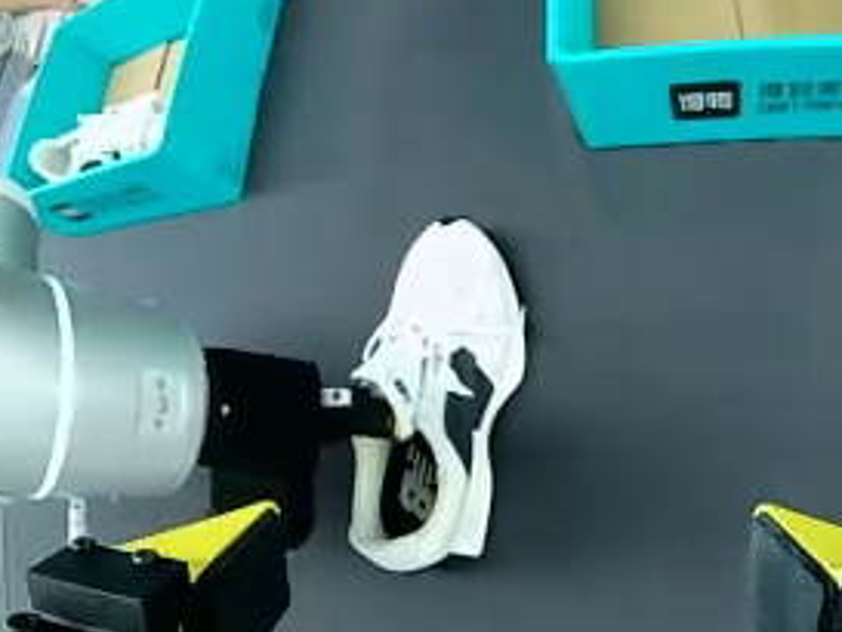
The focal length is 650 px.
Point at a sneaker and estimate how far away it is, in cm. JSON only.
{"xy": [448, 346], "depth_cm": 49.5}
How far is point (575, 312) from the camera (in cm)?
54.1
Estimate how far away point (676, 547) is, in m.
0.47
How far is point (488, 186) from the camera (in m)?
0.60
